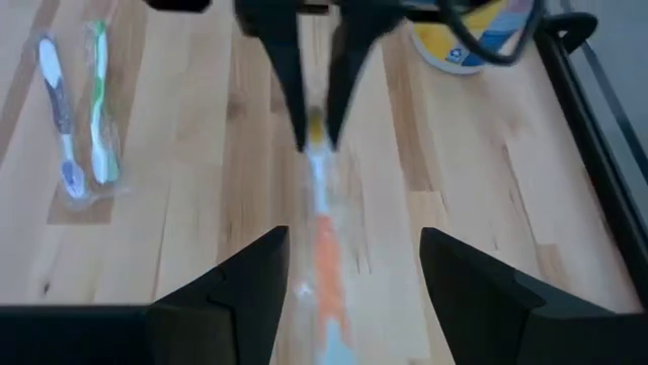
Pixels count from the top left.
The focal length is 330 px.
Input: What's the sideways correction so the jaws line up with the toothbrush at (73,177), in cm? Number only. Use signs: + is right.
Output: -22
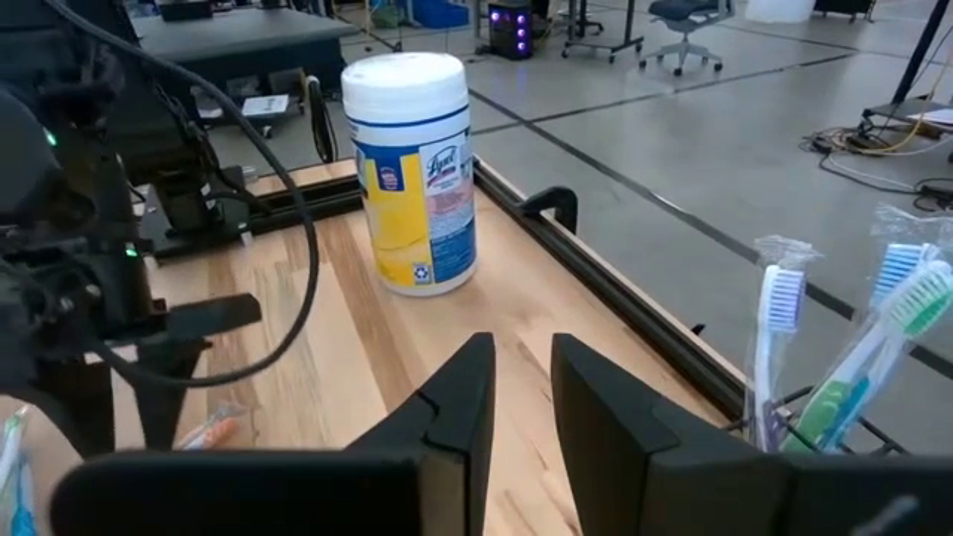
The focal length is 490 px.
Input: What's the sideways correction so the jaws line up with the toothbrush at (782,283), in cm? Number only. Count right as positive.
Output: +13
